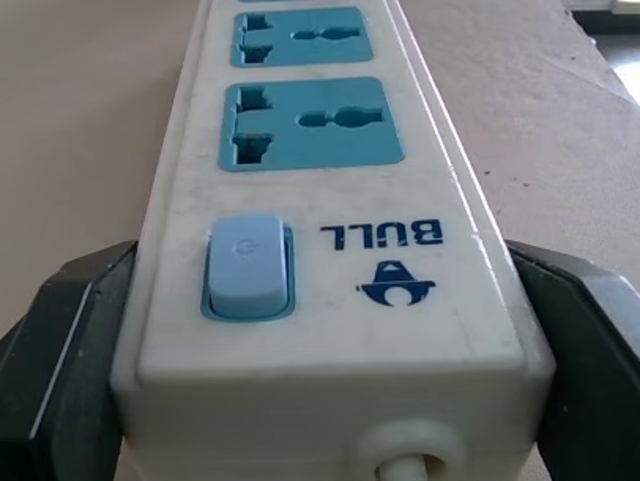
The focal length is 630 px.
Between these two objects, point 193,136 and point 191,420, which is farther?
point 193,136

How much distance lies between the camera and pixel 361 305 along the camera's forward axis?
0.085 m

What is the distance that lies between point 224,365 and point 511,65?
19.1 cm

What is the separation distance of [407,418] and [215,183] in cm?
5.0

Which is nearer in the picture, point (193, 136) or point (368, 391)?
point (368, 391)

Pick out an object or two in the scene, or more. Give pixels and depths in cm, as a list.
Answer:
- power strip (328,231): 9.6 cm

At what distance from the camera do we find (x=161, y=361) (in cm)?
7.7

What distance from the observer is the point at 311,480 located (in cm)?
9.1

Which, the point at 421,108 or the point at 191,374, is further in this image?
the point at 421,108

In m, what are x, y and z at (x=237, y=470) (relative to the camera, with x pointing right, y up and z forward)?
(-0.012, -0.033, 0.089)

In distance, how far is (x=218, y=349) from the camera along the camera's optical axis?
0.079m

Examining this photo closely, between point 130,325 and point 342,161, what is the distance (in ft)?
0.159

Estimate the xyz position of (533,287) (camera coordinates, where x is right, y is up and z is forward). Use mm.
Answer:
(29, -6, 89)

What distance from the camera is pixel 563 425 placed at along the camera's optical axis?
0.261ft

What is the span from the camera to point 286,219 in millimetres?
98

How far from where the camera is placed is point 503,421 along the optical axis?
3.25 inches

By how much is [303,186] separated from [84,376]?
1.97 inches

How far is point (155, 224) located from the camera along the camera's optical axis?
9.9 cm
